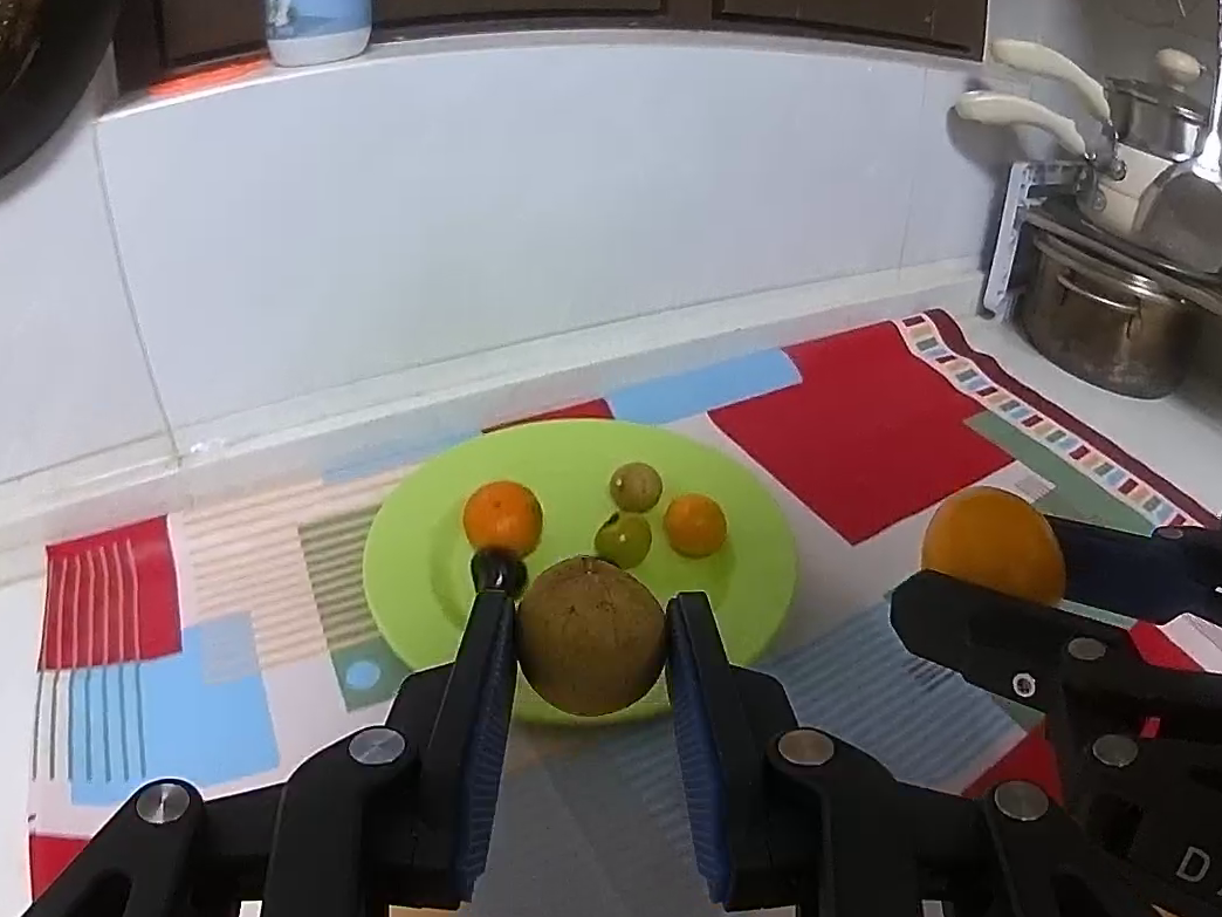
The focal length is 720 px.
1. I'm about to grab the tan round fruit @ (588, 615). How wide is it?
2.3 centimetres
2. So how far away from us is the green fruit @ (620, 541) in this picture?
35.5 centimetres
